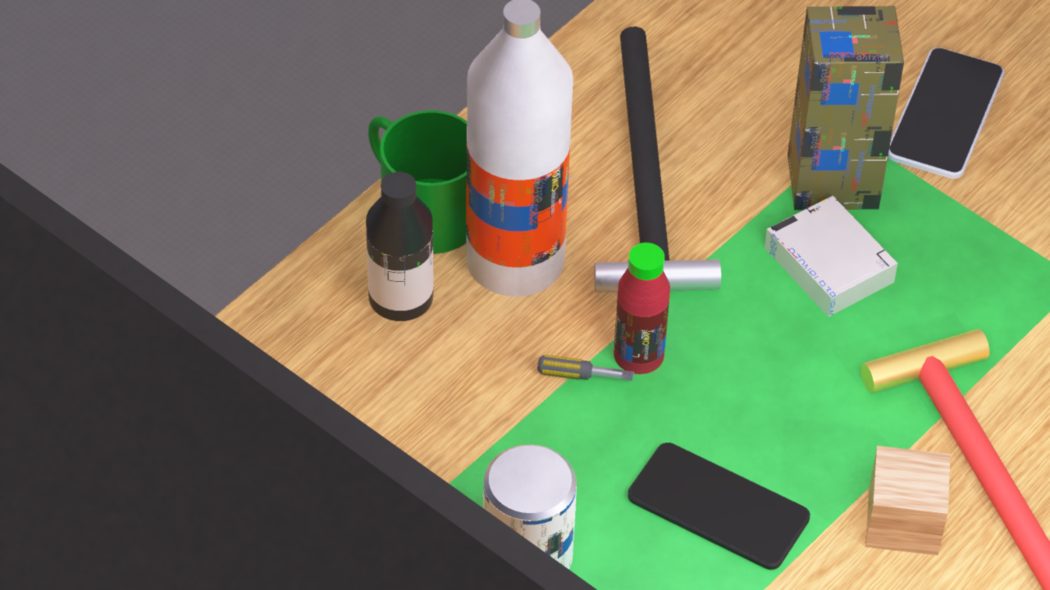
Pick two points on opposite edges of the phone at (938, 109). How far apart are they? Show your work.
True size ≈ 7.4 cm
Edge pixels: (909, 97), (982, 128)
Apparent size = sqrt((982 - 909)^2 + (128 - 97)^2) = 79 px
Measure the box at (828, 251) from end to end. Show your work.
True size ≈ 10.0 cm
Edge pixels: (794, 215), (868, 295)
Apparent size = sqrt((868 - 794)^2 + (295 - 215)^2) = 109 px
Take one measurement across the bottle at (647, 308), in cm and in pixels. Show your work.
True size ≈ 4.3 cm
Edge pixels: (617, 306), (668, 310)
Apparent size = sqrt((668 - 617)^2 + (310 - 306)^2) = 51 px
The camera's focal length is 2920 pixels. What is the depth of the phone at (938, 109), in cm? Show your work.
Depth = focal length * true size / apparent size = 2920 * 7.4 / 79 = 273.5 cm
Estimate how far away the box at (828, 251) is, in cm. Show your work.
Depth = focal length * true size / apparent size = 2920 * 10.0 / 109 = 267.9 cm
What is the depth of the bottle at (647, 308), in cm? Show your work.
Depth = focal length * true size / apparent size = 2920 * 4.3 / 51 = 246.2 cm
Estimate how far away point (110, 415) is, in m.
2.001
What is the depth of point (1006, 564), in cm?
241.0
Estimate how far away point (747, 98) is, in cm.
273.8
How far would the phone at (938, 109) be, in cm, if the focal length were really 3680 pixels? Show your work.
Depth = focal length * true size / apparent size = 3680 * 7.4 / 79 = 344.7 cm
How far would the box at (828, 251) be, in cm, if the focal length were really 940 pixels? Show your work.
Depth = focal length * true size / apparent size = 940 * 10.0 / 109 = 86.2 cm
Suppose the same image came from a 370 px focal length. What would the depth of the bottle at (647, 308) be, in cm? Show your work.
Depth = focal length * true size / apparent size = 370 * 4.3 / 51 = 31.2 cm
